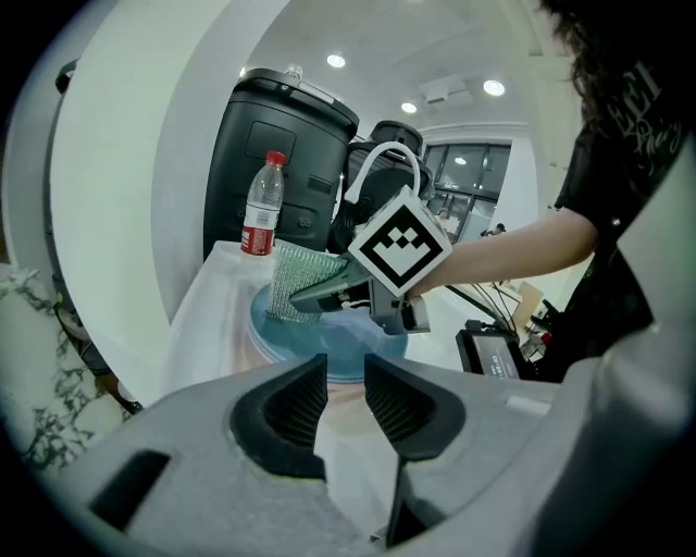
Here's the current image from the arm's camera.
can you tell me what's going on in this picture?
a fisheye view past a gripper's dark jaws shows a person's arm by a second gripper with a black and white marker, which is holding a shiny greenish scrubber over a blue dish on a white table, with a red-capped bottle nearby.
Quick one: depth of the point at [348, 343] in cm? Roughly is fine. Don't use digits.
twenty-four centimetres
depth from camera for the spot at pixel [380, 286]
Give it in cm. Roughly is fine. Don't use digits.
fifteen centimetres
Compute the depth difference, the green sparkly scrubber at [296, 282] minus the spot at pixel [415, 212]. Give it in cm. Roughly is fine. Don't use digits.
nine centimetres
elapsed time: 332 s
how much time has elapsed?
332 seconds have elapsed.
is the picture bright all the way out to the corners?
no, the corners fade to black around the round fisheye view.
